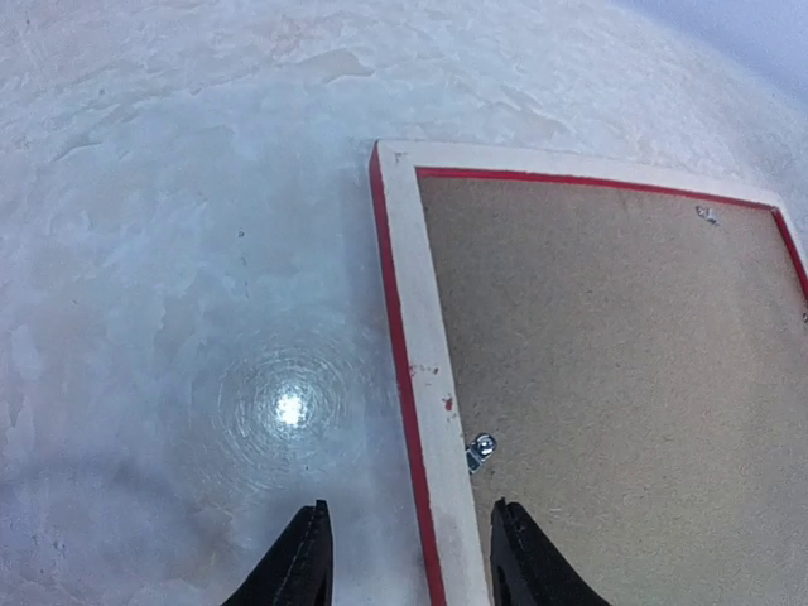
1. 50 mm forward along the gripper axis — would that still leave it short of the brown backing board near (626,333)? Yes or no?
yes
2. lateral delta fingertips to the brown backing board
Measure in millimetres.
right: 103 mm
